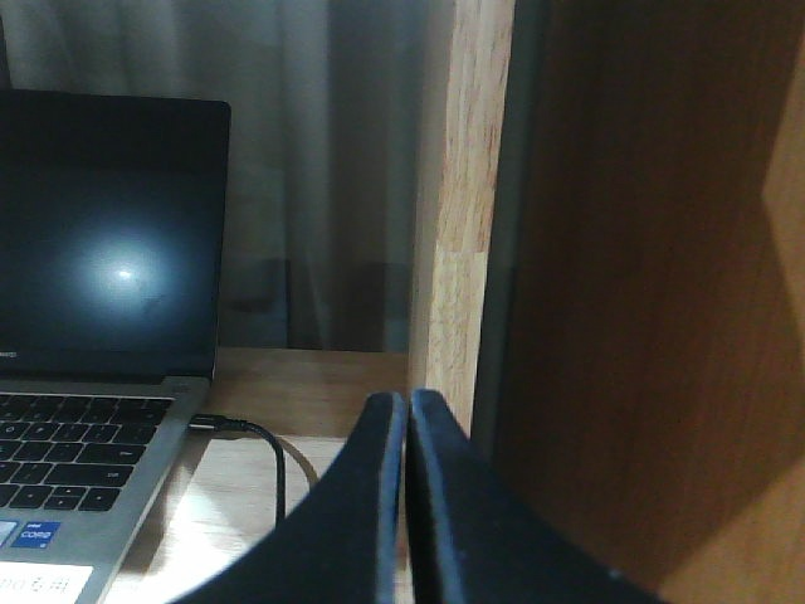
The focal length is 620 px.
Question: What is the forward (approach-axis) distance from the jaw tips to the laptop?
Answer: Roughly 37.9 cm.

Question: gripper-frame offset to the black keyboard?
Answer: Left by 20.3 cm, down by 16.8 cm, forward by 22.9 cm.

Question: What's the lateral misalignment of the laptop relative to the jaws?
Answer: Left by 21.6 cm.

